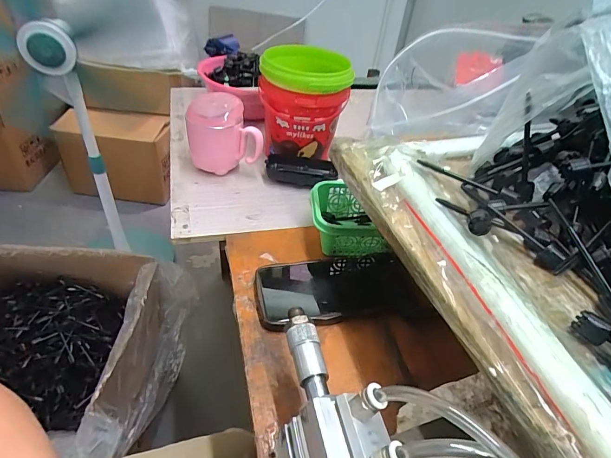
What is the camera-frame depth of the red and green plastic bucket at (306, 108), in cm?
57.7
